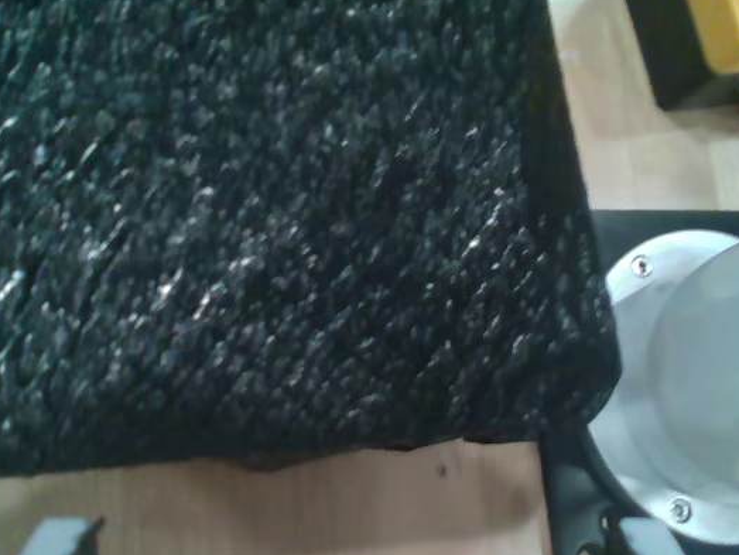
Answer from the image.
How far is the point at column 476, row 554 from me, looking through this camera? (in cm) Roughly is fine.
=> 31
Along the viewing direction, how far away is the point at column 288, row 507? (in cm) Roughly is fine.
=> 29
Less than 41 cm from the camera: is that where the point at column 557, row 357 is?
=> yes
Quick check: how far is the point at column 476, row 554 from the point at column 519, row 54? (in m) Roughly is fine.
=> 0.17
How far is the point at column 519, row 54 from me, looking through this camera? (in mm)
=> 247
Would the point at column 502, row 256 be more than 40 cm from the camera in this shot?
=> no
